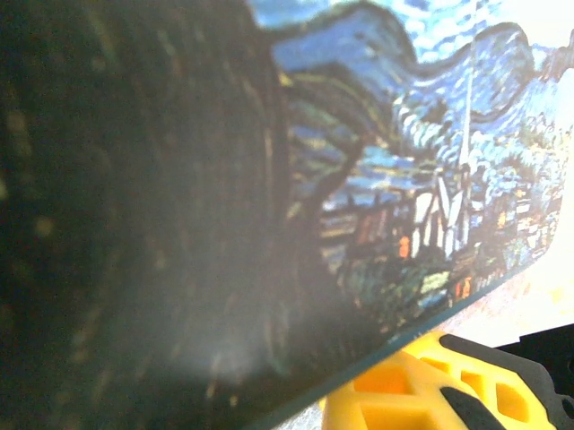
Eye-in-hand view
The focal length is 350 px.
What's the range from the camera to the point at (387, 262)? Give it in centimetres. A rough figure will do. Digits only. 7
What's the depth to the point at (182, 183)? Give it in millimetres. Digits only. 44
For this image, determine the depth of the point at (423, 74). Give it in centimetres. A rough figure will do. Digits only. 7
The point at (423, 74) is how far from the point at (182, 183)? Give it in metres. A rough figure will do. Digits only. 0.05
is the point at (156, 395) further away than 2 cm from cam yes
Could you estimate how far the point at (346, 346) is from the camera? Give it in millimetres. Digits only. 64
